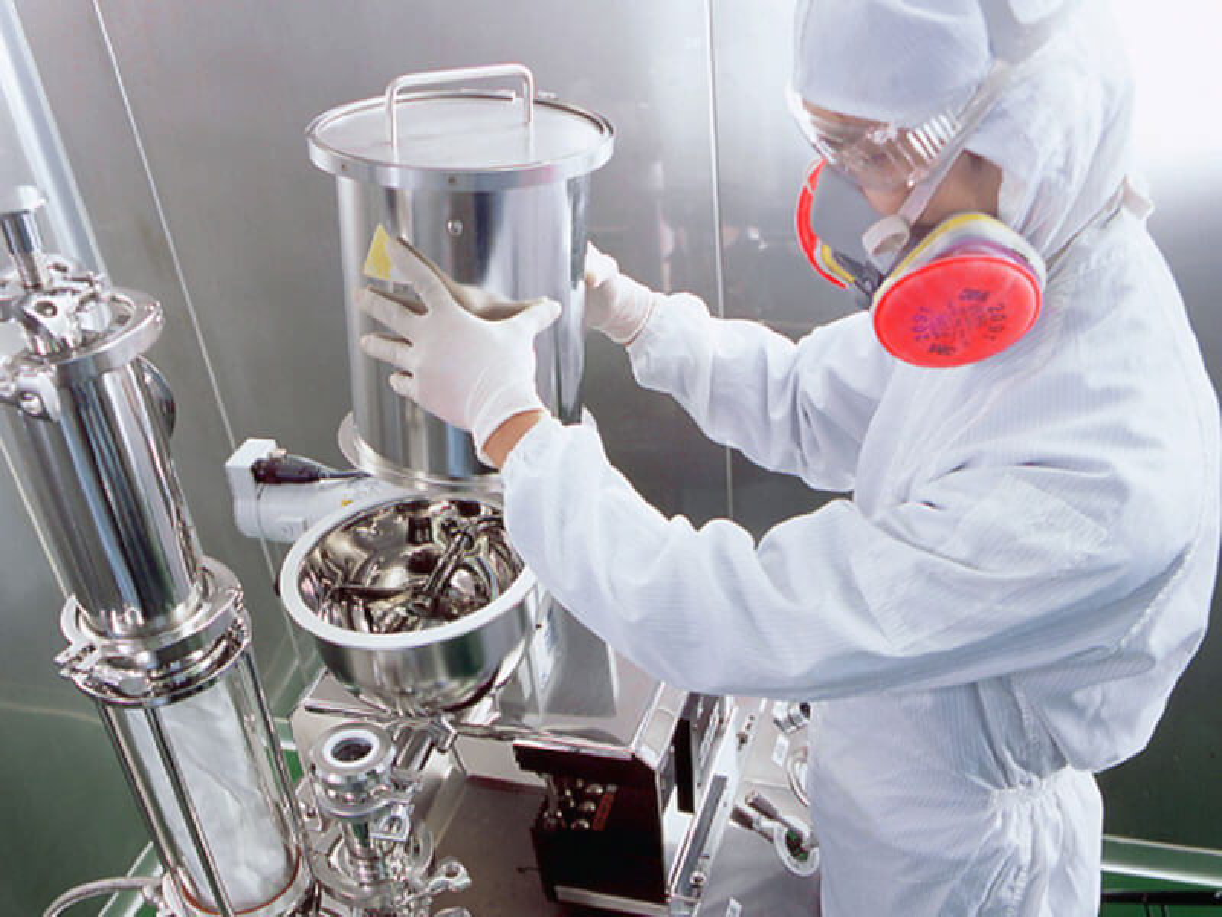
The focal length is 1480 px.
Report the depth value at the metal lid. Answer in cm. 121 cm.
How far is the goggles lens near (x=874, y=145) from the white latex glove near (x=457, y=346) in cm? 36 cm.
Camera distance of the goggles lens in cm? 111 cm.
